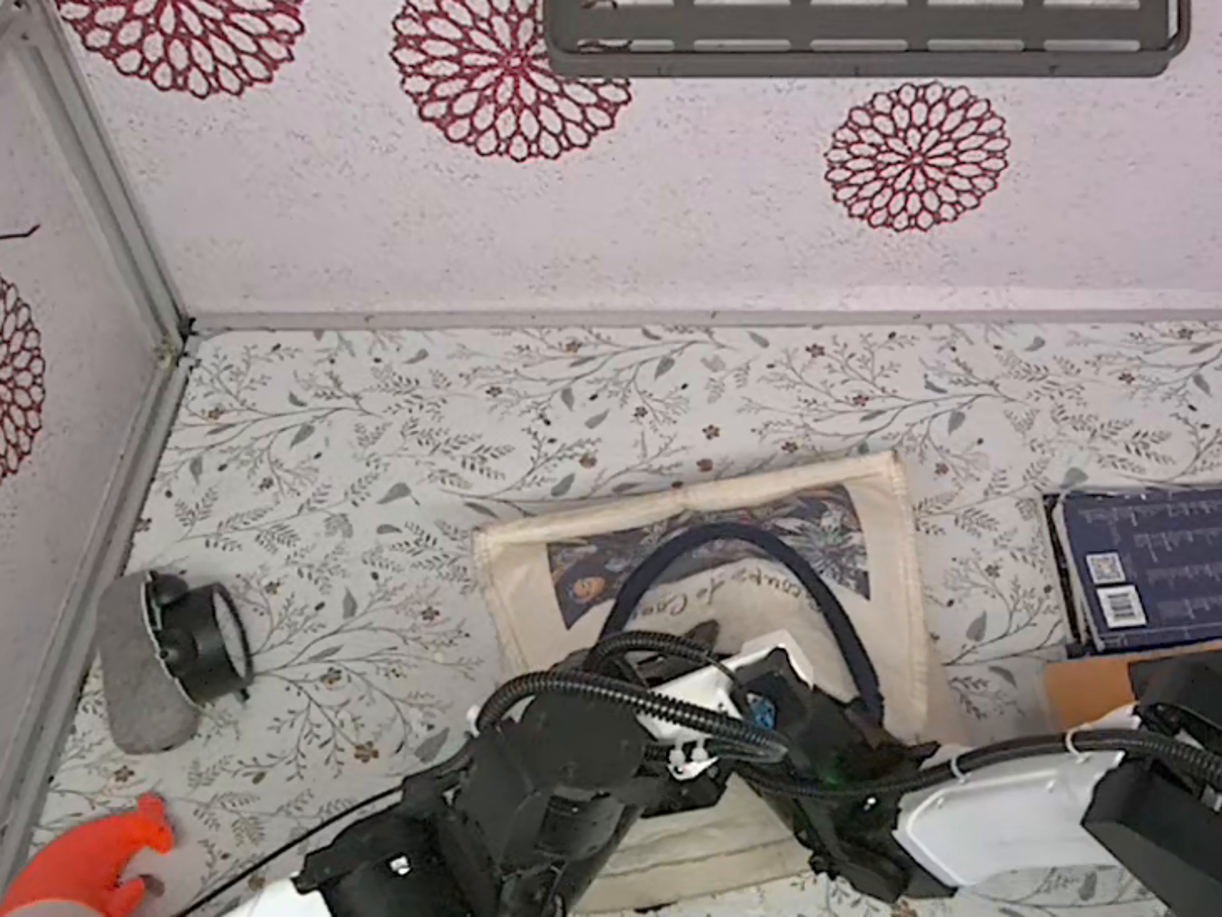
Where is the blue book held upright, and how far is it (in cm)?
(1131, 560), 99.6 cm
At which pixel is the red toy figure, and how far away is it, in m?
(70, 904), 0.799 m
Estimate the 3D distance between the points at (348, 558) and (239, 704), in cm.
15.0
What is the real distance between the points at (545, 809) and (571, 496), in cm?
58.4
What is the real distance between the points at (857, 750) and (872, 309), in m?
0.623
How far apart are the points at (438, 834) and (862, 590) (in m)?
0.354
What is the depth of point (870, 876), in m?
0.701
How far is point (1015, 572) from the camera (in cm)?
105.5
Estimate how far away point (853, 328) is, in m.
1.238
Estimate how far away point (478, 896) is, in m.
0.566
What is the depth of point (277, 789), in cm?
93.6
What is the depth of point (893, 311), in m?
1.276
